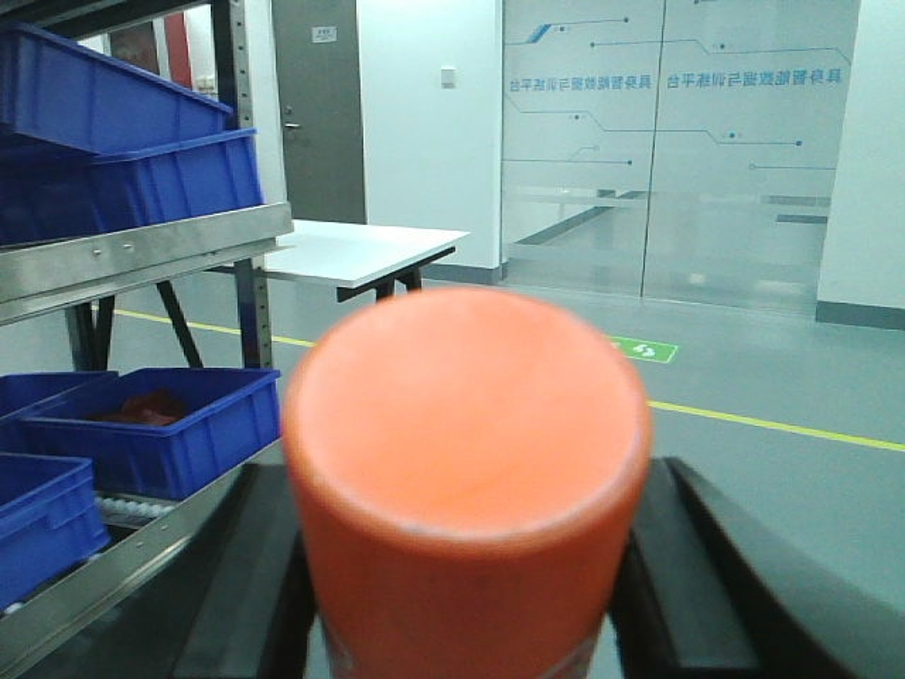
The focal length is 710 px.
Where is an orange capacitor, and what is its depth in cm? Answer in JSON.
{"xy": [465, 481], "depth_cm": 7.2}
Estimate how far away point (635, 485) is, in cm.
7.5
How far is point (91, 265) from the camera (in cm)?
99.8
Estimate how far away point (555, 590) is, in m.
0.07
